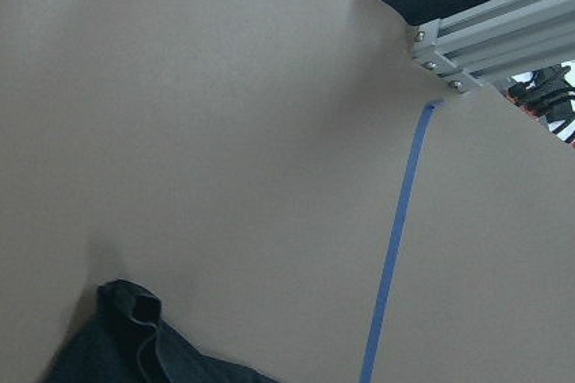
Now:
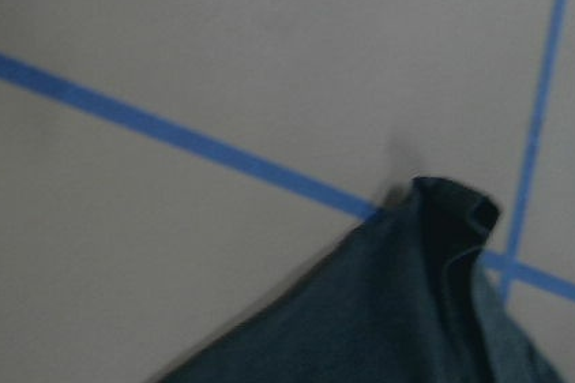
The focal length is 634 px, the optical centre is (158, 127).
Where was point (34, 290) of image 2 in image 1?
out of view
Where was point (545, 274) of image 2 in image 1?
out of view
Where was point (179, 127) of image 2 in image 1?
out of view
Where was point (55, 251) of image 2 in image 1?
out of view
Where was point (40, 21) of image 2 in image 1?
out of view
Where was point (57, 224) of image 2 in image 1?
out of view
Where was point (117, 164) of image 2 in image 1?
out of view
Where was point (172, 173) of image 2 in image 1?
out of view
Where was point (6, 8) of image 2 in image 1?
out of view
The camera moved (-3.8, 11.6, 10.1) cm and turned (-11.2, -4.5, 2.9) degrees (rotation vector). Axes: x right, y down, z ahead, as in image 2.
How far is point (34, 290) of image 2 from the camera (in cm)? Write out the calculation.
Same point in image 1: out of view, so can't triangulate
Estimated depth ~ 24.8 cm
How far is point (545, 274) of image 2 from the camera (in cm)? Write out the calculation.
Same point in image 1: out of view, so can't triangulate
Estimated depth ~ 35.1 cm
